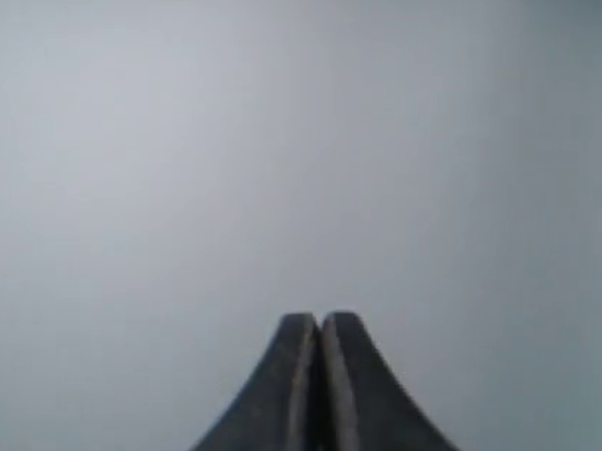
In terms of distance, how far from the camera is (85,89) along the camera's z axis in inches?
18.22

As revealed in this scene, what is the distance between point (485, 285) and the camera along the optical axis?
45.2 cm

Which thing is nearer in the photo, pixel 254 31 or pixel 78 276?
pixel 78 276

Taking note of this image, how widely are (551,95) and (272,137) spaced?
198 mm

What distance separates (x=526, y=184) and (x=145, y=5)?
284 mm

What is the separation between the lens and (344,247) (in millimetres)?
449

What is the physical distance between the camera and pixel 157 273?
431 mm

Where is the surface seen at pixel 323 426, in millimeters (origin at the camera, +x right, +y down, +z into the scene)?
(3, 27, 98)

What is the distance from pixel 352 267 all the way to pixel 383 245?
25 mm

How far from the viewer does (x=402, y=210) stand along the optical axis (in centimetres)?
46.0

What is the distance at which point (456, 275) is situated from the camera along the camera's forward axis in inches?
17.80

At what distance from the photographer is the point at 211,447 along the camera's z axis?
7.9 cm

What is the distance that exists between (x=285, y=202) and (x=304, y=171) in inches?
0.96

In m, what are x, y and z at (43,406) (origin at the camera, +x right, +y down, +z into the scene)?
(-0.140, 0.098, 0.403)

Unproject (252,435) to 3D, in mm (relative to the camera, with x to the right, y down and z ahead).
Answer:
(-5, 23, 81)

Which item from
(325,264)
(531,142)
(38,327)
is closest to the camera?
(38,327)

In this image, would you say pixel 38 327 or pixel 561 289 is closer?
pixel 38 327

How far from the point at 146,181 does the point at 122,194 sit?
0.02 m

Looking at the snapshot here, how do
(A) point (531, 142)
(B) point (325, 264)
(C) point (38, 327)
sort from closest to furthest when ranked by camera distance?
(C) point (38, 327) → (B) point (325, 264) → (A) point (531, 142)

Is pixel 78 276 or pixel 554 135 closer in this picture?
pixel 78 276

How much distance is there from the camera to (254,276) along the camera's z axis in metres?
0.44

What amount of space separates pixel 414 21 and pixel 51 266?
0.29 meters

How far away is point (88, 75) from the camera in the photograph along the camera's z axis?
1.528 feet
